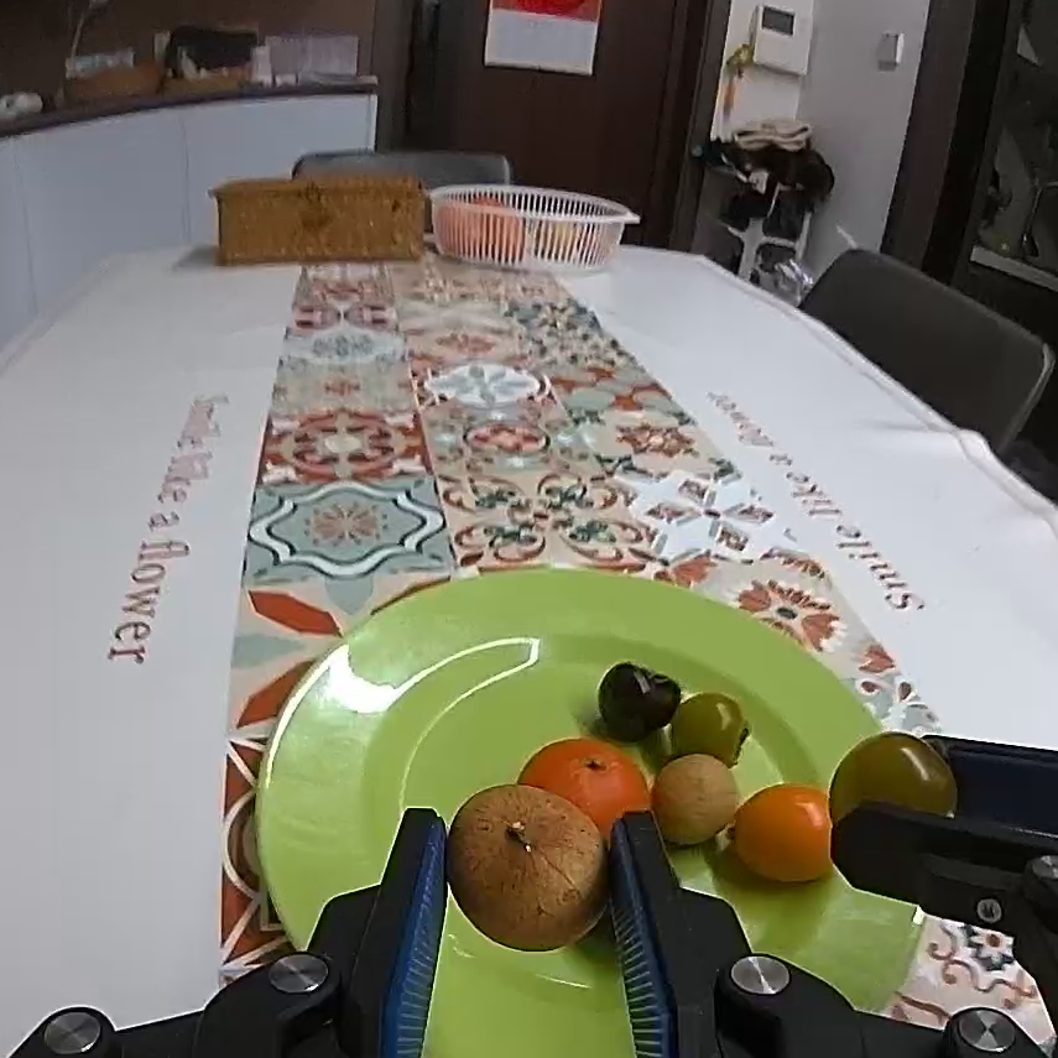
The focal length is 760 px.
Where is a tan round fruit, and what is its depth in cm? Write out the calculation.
Position in the image: (525, 856)
Endpoints: (527, 786), (527, 949)
Apparent size = 949 − 786 = 163 px
Real size ≈ 2.5 cm
Depth = focal length × real size ÷ apparent size = 760 × 2.5 ÷ 163 = 11.7 cm
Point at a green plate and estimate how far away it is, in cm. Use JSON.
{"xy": [436, 699], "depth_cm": 27.1}
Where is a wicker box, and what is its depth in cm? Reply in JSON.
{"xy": [271, 219], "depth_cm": 77.0}
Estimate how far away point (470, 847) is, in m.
0.11
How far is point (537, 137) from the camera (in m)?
1.94
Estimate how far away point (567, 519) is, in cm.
39.7
